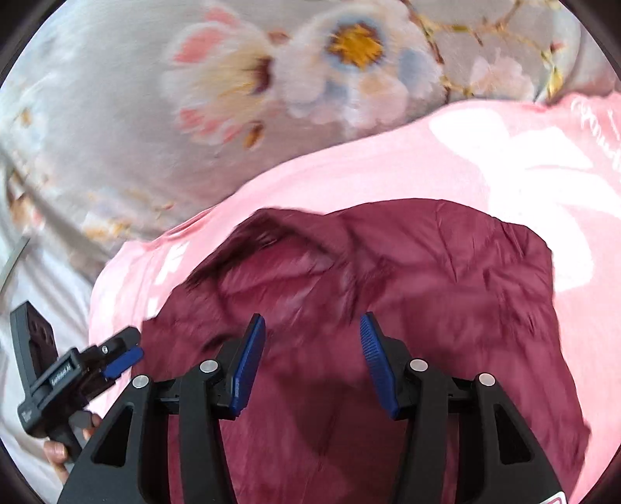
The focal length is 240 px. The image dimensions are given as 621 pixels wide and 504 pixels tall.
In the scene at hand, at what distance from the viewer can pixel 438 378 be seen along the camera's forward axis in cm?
6.6

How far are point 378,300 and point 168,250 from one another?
0.507 metres

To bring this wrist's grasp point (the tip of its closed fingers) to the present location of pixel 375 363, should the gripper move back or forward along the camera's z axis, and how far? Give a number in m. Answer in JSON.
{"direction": "back", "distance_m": 0.039}

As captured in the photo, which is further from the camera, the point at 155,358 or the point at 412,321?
the point at 155,358

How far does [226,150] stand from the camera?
33.1 cm

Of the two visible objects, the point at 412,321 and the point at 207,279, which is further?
the point at 207,279

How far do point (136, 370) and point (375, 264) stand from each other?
1.332 feet

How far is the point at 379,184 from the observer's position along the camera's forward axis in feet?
0.837

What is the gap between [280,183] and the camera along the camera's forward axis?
349mm

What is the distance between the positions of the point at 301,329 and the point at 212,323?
0.122 metres

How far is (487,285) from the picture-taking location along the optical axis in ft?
0.433

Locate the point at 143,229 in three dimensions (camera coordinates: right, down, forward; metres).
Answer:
(-0.438, -0.081, 0.508)

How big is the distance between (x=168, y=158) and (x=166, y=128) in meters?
0.065

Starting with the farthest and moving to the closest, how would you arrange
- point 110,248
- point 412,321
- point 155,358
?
point 110,248 > point 155,358 > point 412,321

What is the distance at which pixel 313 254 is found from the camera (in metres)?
0.236

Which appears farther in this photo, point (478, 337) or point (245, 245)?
point (245, 245)

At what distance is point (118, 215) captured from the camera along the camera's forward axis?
44.3 cm

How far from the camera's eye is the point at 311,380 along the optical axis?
6.73 inches

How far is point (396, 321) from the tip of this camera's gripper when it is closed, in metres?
0.064

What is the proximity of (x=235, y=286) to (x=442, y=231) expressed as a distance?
23.9cm

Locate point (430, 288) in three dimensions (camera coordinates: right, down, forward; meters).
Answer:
(0.083, 0.019, 0.154)

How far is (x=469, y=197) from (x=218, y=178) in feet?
1.260

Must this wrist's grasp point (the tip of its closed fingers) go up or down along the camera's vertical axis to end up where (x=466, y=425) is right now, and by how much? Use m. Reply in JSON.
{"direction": "down", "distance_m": 0.021}

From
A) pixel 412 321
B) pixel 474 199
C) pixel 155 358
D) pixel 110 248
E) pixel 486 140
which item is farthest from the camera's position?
pixel 110 248

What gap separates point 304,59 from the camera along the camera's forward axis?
0.709 ft

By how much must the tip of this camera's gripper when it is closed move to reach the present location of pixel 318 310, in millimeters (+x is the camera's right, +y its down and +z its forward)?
(4, 4, 64)

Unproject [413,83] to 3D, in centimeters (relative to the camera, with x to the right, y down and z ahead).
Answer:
(13.8, -24.2, 24.2)
